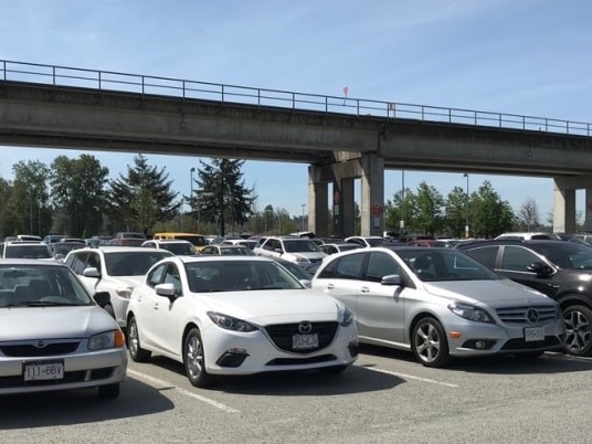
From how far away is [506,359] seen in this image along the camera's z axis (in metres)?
10.1

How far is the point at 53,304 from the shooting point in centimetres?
783

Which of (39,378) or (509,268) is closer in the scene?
(39,378)

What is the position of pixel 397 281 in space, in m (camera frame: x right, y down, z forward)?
(1.40, 0.82, 10.00)

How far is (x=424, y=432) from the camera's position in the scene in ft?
20.1

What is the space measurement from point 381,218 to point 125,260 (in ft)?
106

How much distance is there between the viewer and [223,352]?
7854mm

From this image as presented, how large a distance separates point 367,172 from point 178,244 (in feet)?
70.0

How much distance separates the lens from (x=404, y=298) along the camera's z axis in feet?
32.5

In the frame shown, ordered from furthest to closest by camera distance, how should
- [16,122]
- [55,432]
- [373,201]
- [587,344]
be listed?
[373,201], [16,122], [587,344], [55,432]

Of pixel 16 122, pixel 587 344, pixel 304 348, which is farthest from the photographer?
pixel 16 122

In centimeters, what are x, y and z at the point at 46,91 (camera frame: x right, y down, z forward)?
(-1196, -629, 3515)

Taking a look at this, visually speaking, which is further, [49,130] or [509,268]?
[49,130]

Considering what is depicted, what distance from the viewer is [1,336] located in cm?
670

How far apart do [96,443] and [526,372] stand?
215 inches

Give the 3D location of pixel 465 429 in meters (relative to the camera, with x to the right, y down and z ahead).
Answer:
(1.46, 1.78, 6.19)

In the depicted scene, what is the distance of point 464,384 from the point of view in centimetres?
826

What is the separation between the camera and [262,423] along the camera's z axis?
6578 mm

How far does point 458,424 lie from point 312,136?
3646cm

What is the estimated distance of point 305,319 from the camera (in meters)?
7.98

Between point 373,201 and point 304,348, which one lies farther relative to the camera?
point 373,201

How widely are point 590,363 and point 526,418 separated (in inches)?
144

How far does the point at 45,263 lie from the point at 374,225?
119 ft
